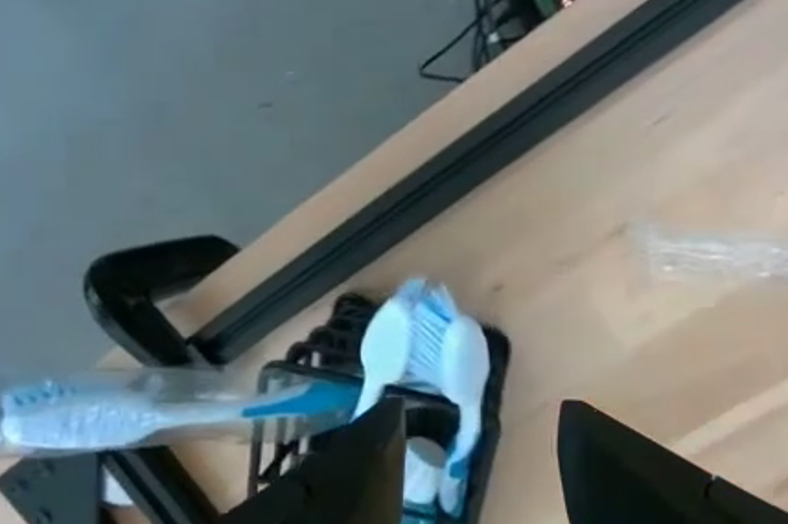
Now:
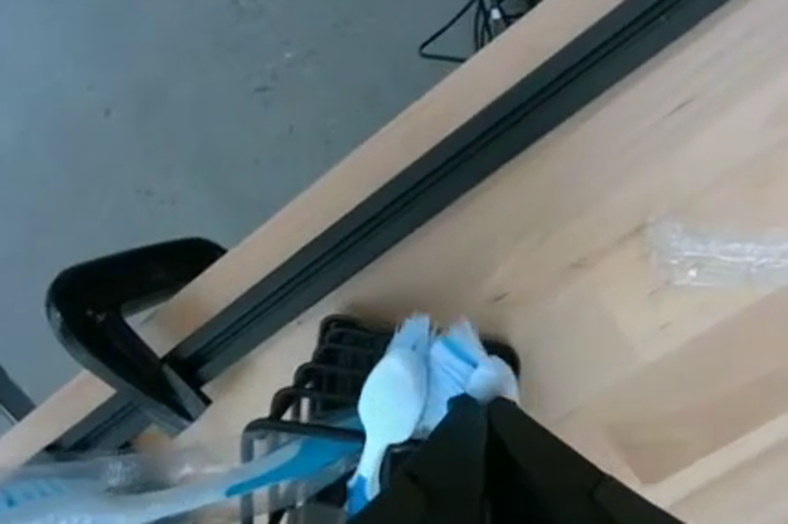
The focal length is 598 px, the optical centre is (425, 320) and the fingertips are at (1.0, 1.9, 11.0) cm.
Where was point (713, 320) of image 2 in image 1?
[686, 312]
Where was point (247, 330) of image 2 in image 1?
[263, 317]
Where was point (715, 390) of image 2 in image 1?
[689, 375]
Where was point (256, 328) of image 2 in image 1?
[271, 315]
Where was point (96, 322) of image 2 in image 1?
[129, 306]
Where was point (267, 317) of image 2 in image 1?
[281, 305]
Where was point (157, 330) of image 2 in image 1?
[181, 315]
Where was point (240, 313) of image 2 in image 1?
[257, 301]
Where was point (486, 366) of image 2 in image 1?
[459, 323]
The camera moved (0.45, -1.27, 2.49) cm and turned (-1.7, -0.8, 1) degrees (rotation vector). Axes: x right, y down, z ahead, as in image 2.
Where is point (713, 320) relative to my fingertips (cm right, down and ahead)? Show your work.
In image 1: (686, 312)
Lens distortion: small
Without the rotation = (686, 312) rotated by (1.7, 0.8, -1) degrees = (696, 289)
Disparity in y = 289 − 320 = -31 px
Pixels from centre = 289 − 320 = -31 px
Depth = (focal length × move down − pixels from centre × move ahead) / disparity = (598 × (-1.27) − (-31) × 2.49) / (-31) = (-759.46 − (-77.19)) / (-31) = -682.27 / (-31) = 22.0 cm
Right of the camera = (x − centre x) × depth / focal length = (713 − 425) × 22.0 / 598 = 10.6 cm
Down from the camera = (y − centre y) × depth / focal length = (320 − 320) × 22.0 / 598 = 0.0 cm
Offset = (right, down, depth) − fingertips = (10.6, 0.0, 22.0) − (1.0, 1.9, 11.0) = (9.6, -1.9, 11.0) cm
Would the fingertips close on that exact spot? no
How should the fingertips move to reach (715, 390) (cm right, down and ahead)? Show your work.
In image 1: (689, 375)
Lens distortion: small
Without the rotation = (689, 375) rotated by (1.7, 0.8, -1) degrees = (699, 353)
Disparity in y = 353 − 390 = -37 px
Pixels from centre = 353 − 320 = 33 px
Depth = (focal length × move down − pixels from centre × move ahead) / disparity = (598 × (-1.27) − 33 × 2.49) / (-37) = (-759.46 − 82.17) / (-37) = -841.63 / (-37) = 22.7 cm
Right of the camera = (x − centre x) × depth / focal length = (715 − 425) × 22.7 / 598 = 11.0 cm
Down from the camera = (y − centre y) × depth / focal length = (390 − 320) × 22.7 / 598 = 2.7 cm
Offset = (right, down, depth) − fingertips = (11.0, 2.7, 22.7) − (1.0, 1.9, 11.0) = (10.0, 0.8, 11.7) cm
Would the fingertips close on that exact spot? no
